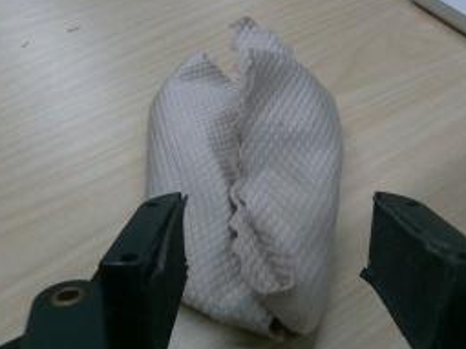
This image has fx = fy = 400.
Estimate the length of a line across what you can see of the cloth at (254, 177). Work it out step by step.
Real size ≈ 8.2 cm
Edges: (146, 169), (339, 184)
Size in the image = √((339 − 146)² + (184 − 169)²) = 194 px
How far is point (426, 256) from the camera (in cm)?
7.6
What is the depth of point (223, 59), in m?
0.237
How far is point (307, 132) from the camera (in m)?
0.156
